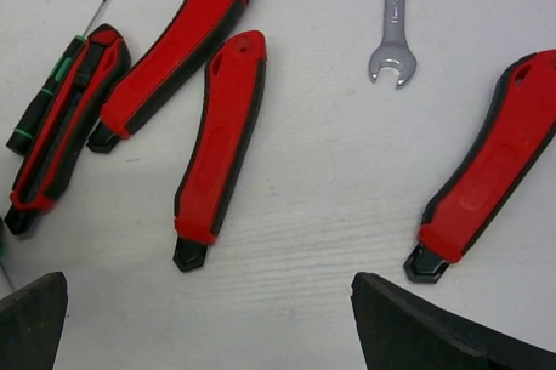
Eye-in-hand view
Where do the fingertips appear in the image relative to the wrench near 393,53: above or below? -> below
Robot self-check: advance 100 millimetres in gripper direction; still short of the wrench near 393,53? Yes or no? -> yes
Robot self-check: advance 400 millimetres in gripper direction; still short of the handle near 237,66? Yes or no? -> no
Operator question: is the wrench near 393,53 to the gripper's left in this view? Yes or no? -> no
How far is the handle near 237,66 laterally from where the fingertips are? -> right 2.0 centimetres
